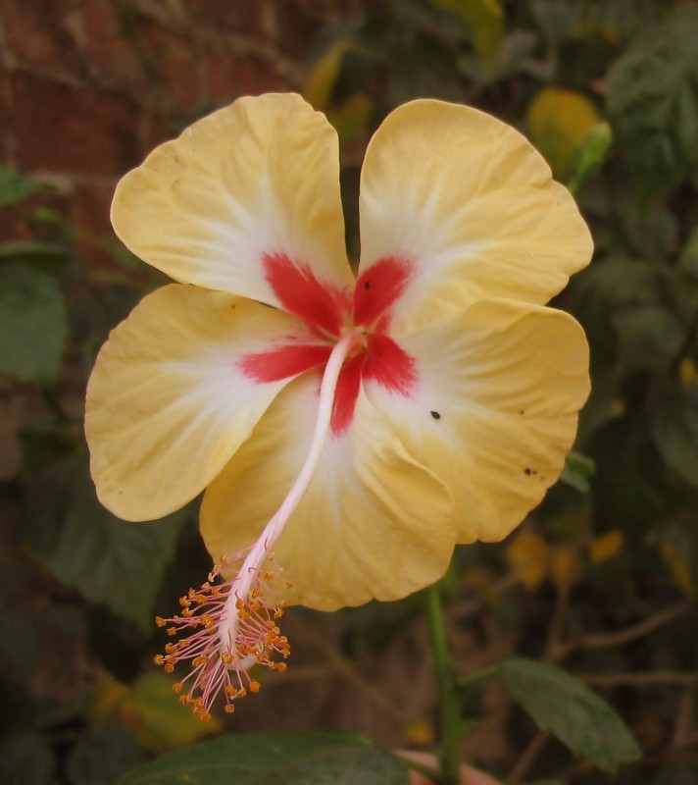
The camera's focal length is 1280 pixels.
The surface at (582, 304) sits 46 centimetres from the camera.
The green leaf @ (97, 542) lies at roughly 40 centimetres from the camera.
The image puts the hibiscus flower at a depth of 31 centimetres.
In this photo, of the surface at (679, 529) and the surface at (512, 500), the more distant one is the surface at (679, 529).
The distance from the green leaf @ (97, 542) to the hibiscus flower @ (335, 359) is 13 centimetres.
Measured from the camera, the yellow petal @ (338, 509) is 30 centimetres away.
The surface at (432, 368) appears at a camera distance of 30 centimetres.
